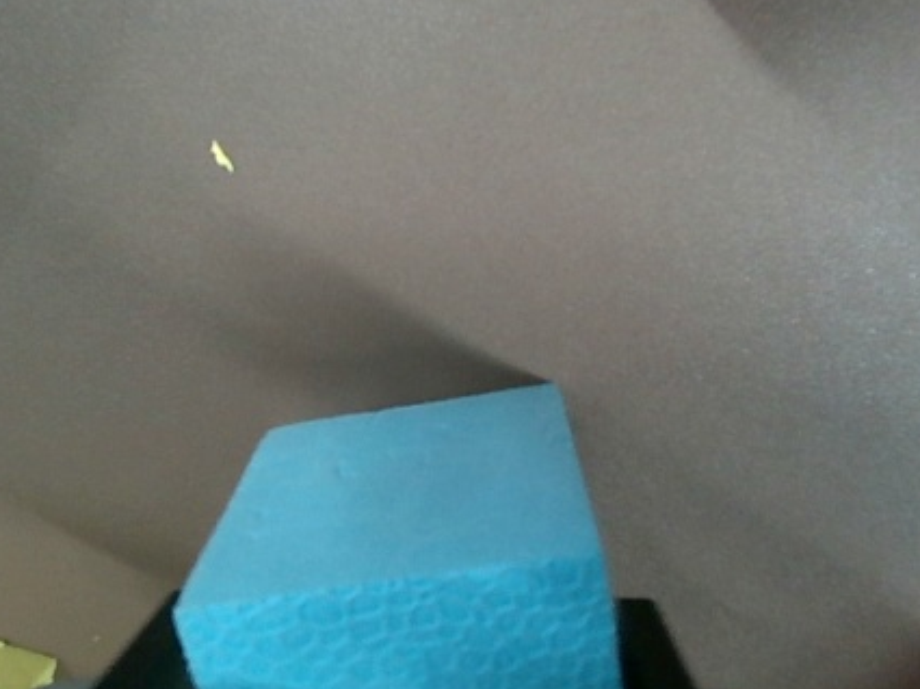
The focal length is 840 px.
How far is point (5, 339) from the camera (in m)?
0.165
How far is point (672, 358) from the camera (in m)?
0.165
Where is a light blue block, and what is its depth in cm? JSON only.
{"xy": [395, 614], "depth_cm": 11.0}
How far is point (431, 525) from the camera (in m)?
0.121
